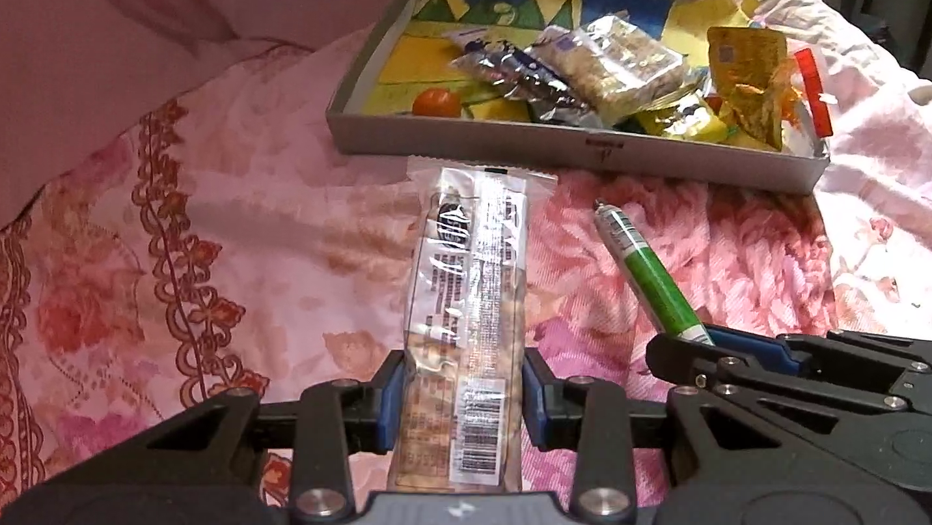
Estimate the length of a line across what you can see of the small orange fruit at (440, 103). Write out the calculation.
True size: about 3.3 cm
Edges: (412, 103), (461, 103)
Size in pixels = 461 - 412 = 49 px
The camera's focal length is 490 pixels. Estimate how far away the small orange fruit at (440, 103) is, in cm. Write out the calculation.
Distance = focal length * true size / size in pixels = 490 * 3.3 / 49 = 33.0 cm
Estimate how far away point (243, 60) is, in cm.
42.8
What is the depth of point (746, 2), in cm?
38.2
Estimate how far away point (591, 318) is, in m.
0.244
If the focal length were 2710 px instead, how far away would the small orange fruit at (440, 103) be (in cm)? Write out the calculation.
Distance = focal length * true size / size in pixels = 2710 * 3.3 / 49 = 182.5 cm
